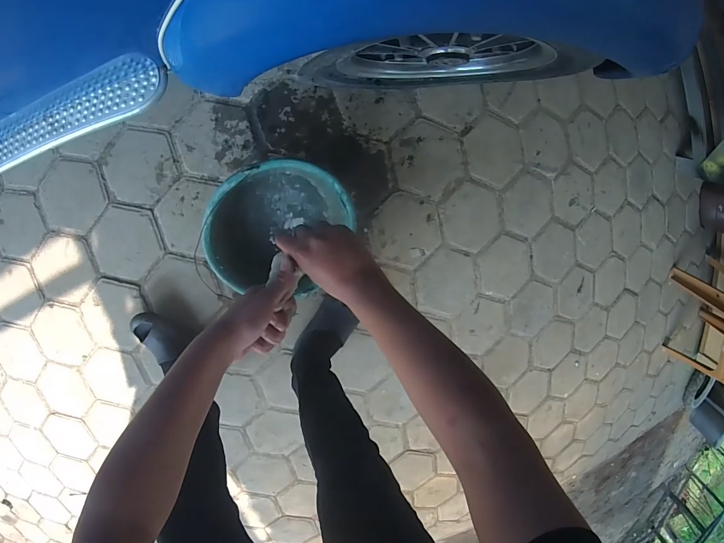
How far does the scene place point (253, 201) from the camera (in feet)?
2.78

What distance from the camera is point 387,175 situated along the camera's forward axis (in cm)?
97.9

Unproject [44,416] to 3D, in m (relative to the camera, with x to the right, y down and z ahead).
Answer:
(-1.018, 0.444, 0.875)

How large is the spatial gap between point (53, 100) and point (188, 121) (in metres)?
0.35

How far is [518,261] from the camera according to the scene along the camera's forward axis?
115.3 cm

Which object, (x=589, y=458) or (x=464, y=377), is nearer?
(x=464, y=377)

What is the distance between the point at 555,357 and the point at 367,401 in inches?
29.58

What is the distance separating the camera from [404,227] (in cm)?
102.8

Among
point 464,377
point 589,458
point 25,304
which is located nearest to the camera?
point 464,377

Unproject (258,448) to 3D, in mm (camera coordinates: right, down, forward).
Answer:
(-322, 566, 1120)

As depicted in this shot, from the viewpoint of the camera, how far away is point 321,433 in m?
0.70

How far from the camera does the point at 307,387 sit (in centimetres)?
85.5

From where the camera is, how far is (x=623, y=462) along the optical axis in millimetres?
1837

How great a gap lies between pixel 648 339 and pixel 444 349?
168.2cm

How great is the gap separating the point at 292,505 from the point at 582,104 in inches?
68.50

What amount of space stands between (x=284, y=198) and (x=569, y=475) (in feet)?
6.26

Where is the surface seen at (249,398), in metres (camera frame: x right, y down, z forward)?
(-0.326, 0.370, 1.061)

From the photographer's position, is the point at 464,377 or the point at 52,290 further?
the point at 52,290

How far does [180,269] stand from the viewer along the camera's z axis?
0.91m

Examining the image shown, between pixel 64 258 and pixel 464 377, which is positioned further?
pixel 64 258

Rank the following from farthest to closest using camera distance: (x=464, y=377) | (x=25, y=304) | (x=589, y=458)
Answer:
(x=589, y=458) → (x=25, y=304) → (x=464, y=377)

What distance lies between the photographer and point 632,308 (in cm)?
136.9

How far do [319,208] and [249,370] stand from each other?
1.691 feet
